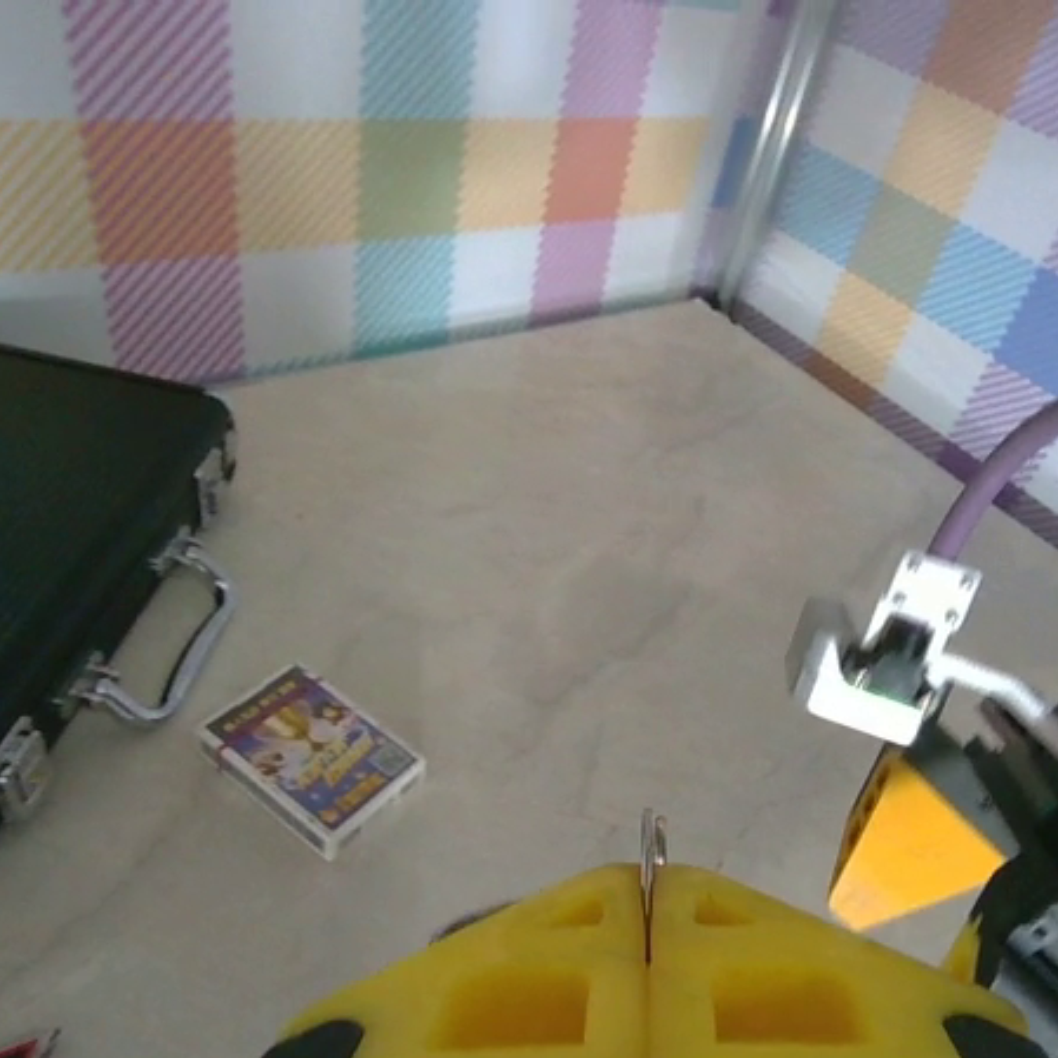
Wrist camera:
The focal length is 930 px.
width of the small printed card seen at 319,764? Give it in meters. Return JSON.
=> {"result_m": 0.061}
